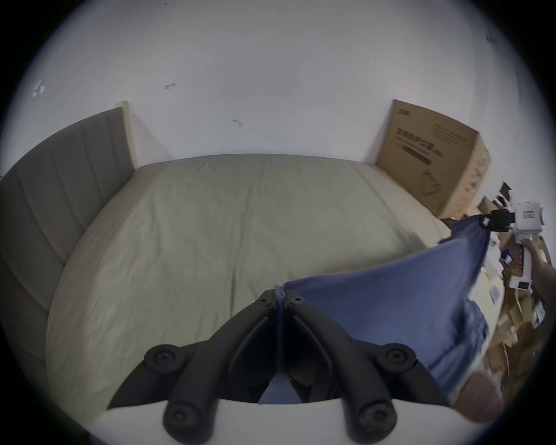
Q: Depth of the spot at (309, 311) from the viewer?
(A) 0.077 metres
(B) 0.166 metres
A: A
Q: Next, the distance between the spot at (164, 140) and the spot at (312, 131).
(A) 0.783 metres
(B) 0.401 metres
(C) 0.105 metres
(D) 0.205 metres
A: A
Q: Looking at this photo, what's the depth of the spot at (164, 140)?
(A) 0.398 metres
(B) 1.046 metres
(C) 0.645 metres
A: C
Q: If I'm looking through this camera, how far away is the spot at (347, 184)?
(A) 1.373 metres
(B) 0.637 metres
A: B
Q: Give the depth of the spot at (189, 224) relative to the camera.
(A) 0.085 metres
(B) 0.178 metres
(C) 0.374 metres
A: C
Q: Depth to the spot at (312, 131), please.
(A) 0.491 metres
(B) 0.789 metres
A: B
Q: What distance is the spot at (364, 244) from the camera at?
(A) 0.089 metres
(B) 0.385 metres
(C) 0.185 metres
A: B
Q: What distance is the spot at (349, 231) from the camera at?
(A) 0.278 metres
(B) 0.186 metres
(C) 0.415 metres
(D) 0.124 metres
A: C
